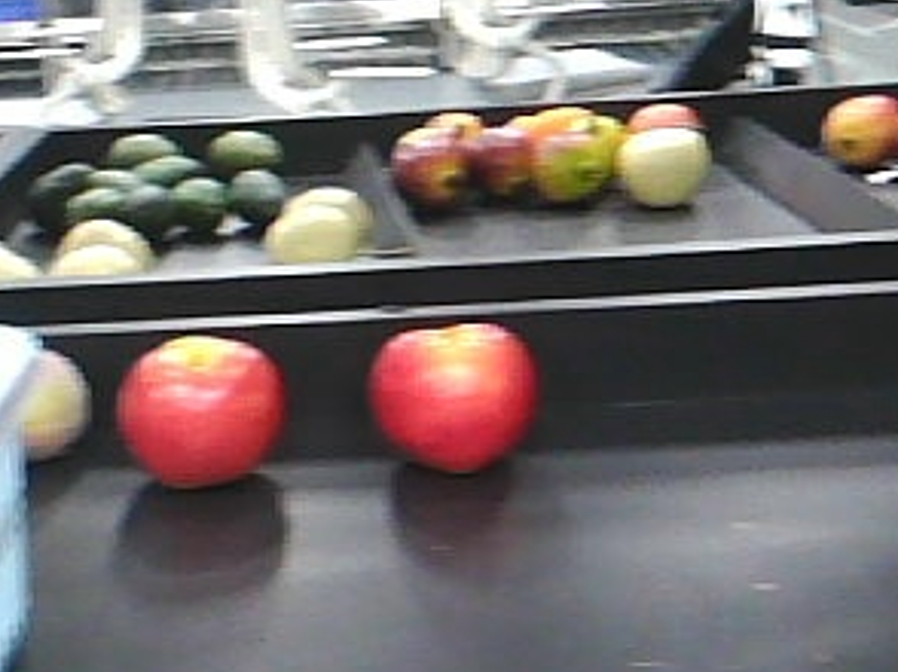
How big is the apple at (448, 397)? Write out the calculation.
Real size ~ 9.9 cm
Edge pixels: (371, 397), (536, 397)
Size in pixels = 536 - 371 = 165 px
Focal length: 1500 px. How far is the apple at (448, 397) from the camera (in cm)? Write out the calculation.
Distance = focal length * real size / size in pixels = 1500 * 9.9 / 165 = 90.0 cm
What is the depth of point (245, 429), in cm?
89.3
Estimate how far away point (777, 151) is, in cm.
152.9
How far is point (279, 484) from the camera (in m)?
0.923
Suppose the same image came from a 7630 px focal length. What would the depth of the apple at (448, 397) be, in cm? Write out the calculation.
Distance = focal length * real size / size in pixels = 7630 * 9.9 / 165 = 457.8 cm
